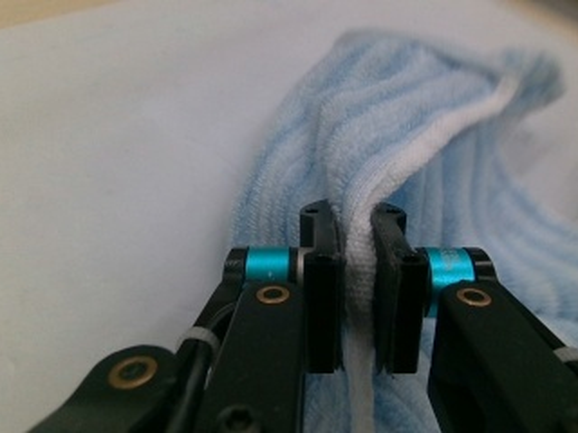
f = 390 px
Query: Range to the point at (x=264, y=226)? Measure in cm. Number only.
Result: 14.7
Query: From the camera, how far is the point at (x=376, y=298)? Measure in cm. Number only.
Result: 8.9
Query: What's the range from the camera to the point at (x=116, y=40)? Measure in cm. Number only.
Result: 21.0
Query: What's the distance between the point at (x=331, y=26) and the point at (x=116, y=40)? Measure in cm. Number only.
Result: 13.3
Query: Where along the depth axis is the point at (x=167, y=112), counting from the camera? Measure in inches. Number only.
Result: 7.2
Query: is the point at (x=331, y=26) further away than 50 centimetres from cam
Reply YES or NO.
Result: NO
